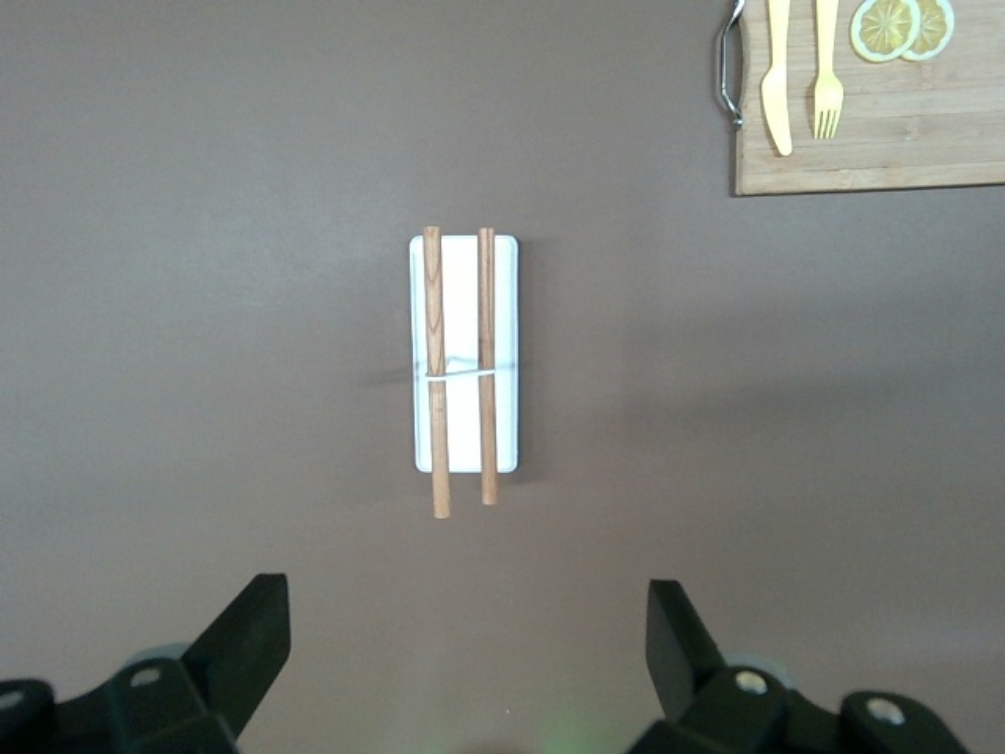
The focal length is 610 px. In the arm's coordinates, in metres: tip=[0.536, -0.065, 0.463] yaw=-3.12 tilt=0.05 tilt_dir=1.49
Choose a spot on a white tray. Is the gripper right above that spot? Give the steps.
White tray: pixel (465, 354)
Spot straight below the gripper: (499, 385)
Offset right in the picture ≈ -0.032 m
Offset up in the picture ≈ 0.033 m
Picture right, in the arm's axes = (cos(yaw), sin(yaw)) = (cos(-3.12), sin(-3.12)) = (-1.000, -0.022)
Picture up, in the arm's axes = (-sin(yaw), cos(yaw)) = (0.022, -1.000)
Move = offset right × picture right + offset up × picture up = -0.032 × (-1.000, -0.022) + 0.033 × (0.022, -1.000) = (0.033, -0.032) m
Goal = tip + move = (0.536, -0.065) + (0.033, -0.032) = (0.569, -0.097) m
Distance to move = √(0.033² + (-0.032)²) = 0.046 m
Lined up (within 0.02 m)? 0.046 ≥ 0.02, so no
